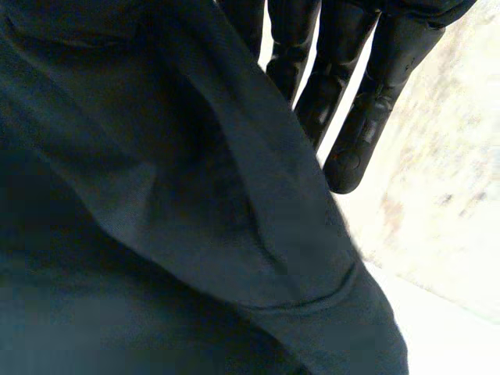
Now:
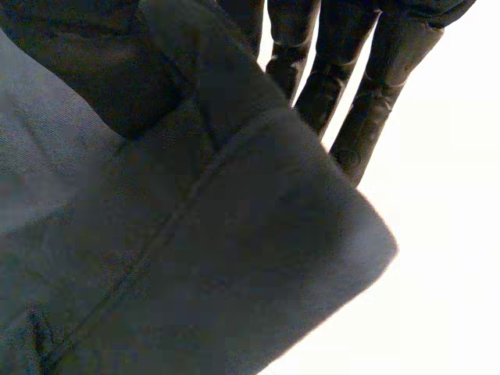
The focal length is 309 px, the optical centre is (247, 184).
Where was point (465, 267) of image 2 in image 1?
out of view
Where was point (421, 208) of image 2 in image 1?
out of view
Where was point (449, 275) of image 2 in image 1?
out of view
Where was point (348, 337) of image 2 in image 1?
out of view
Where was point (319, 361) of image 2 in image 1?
out of view
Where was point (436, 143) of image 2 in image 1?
out of view
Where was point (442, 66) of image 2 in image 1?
out of view
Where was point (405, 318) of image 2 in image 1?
out of view
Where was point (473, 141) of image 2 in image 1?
out of view
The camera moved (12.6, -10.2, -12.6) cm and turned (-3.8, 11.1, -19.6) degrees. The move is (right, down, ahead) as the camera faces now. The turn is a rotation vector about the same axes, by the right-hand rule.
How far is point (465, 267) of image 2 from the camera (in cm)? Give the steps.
Match in image 1: out of view, so can't triangulate
Estimated depth ≈ 51.3 cm
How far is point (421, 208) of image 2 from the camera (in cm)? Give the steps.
Match in image 1: out of view, so can't triangulate
Estimated depth ≈ 55.3 cm
